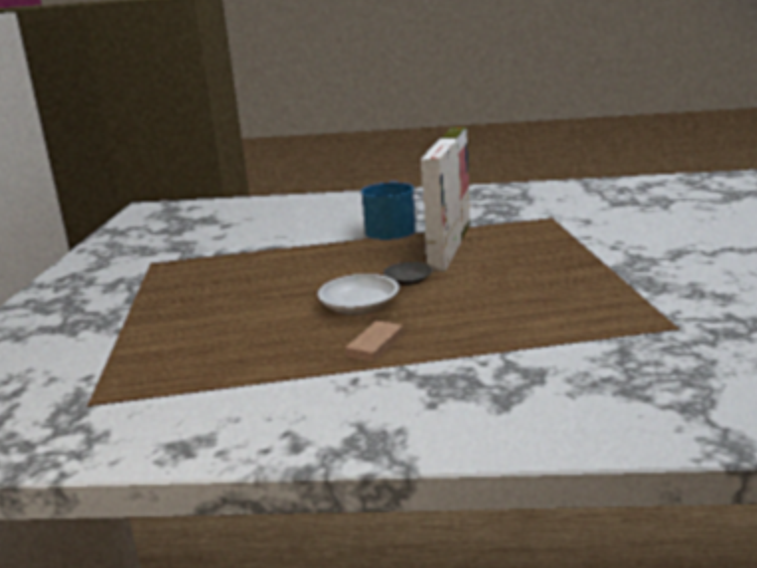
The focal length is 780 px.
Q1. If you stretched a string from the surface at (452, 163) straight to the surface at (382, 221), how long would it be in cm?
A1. 12.8

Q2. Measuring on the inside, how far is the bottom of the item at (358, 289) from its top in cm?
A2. 1.1

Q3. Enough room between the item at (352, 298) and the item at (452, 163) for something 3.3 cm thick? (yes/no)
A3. Yes.

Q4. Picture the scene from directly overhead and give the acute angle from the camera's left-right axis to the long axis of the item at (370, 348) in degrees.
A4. 62

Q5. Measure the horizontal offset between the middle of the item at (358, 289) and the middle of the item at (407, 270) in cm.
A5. 7.1

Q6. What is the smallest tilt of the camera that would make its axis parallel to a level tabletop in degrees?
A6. 22

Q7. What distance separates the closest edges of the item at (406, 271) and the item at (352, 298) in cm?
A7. 0.7

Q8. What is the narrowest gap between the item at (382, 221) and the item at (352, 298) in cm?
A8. 14.6

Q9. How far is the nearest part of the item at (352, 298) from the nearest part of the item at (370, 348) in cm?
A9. 2.8

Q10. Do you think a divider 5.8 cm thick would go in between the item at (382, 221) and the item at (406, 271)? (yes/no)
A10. Yes.

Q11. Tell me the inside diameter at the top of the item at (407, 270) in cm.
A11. 4.9

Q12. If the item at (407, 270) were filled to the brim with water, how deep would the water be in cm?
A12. 0.8

